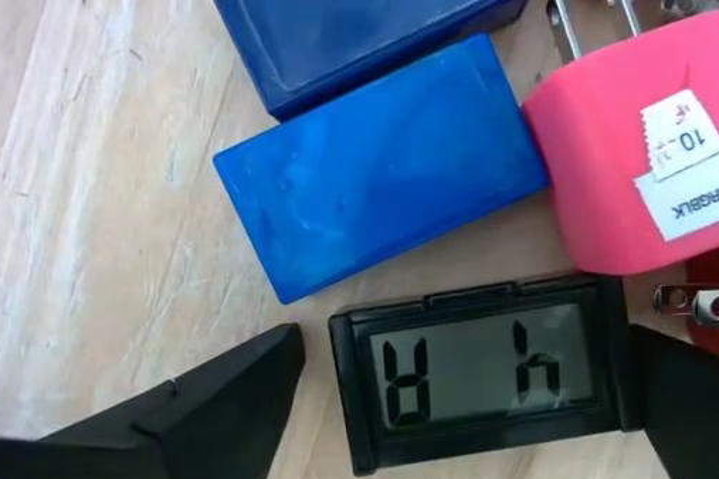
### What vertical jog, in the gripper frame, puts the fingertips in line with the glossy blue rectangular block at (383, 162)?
Up: 0.04 metres

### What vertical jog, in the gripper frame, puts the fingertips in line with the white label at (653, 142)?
Up: 0.05 metres

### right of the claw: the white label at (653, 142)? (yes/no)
Yes

